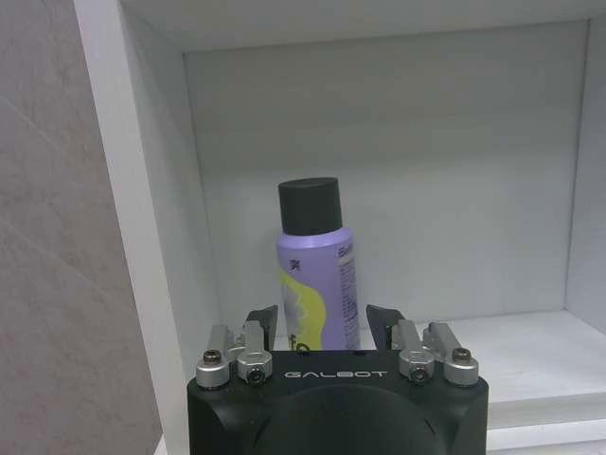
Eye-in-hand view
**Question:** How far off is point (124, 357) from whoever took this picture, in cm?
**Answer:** I'd estimate 29cm.

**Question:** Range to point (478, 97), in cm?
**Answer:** It's roughly 25cm from the lens.

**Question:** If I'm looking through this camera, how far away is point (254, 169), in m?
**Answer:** Roughly 0.26m from the viewpoint.

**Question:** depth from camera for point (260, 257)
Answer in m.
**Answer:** I'd estimate 0.27m.

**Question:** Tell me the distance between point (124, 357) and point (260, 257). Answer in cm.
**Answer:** About 14cm apart.

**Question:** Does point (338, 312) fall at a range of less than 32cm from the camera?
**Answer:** Yes

